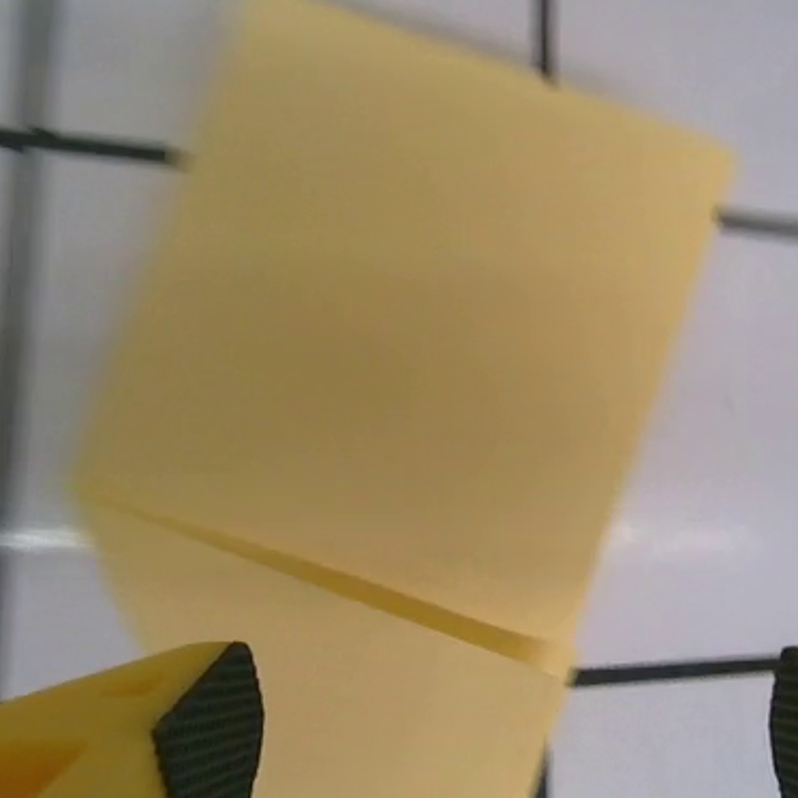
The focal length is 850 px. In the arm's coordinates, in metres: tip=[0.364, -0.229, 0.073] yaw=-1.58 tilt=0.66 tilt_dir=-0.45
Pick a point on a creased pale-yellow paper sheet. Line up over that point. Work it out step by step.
Creased pale-yellow paper sheet: pixel (386, 371)
Going straight down, the gripper lands at: (393, 597)
Error right in the image: about -0.002 m
Error up in the image: about 0.044 m
Image right, in the arm's axes = (cos(yaw), sin(yaw)) = (cos(-1.58), sin(-1.58)) = (-0.009, -1.000)
Image up, in the arm's axes = (-sin(yaw), cos(yaw)) = (1.000, -0.009)
Move = error right * image right + error up * image up = -0.002 * (-0.009, -1.000) + 0.044 * (1.000, -0.009) = (0.044, 0.002) m
Goal = tip + move = (0.364, -0.229) + (0.044, 0.002) = (0.408, -0.227) m
Length of the move = sqrt(0.044^2 + 0.002^2) = 0.044 m
Lined up before moving (within 0.02 m)? 0.044 >= 0.02, so no
